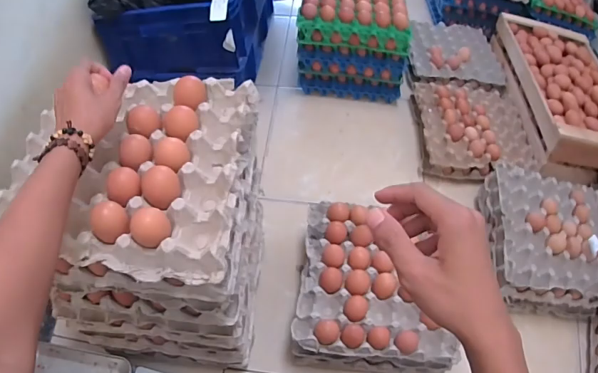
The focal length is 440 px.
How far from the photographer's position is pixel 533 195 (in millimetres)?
876

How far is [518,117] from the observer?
1.124 m

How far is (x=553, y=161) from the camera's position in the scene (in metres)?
0.992

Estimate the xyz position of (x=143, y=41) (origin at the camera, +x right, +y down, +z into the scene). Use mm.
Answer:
(-339, -344, 922)

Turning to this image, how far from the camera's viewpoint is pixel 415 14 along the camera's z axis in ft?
5.330

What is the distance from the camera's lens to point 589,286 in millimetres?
758

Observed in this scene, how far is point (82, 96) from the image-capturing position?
1.387 ft

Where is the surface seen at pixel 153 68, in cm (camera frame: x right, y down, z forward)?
(-33.3, -29.1, 97.9)

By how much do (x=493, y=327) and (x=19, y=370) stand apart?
331mm

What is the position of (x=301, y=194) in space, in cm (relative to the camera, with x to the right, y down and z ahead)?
(0.7, 1.9, 103.8)

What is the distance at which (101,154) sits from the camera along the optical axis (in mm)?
512

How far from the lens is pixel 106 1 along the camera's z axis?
81.7cm

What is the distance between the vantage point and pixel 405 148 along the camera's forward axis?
1.141 meters
